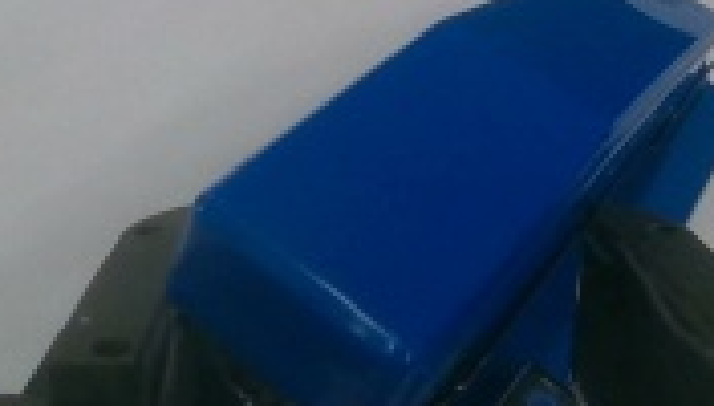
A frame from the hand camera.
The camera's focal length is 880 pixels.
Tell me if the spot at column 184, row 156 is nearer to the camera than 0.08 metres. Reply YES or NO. NO
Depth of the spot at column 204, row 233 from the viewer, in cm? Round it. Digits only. 7
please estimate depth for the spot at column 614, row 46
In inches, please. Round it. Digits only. 4
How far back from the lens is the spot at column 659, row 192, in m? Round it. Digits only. 0.15
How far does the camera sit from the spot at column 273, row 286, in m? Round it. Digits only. 0.07
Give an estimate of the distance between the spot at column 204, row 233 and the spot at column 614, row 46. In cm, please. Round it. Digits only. 6
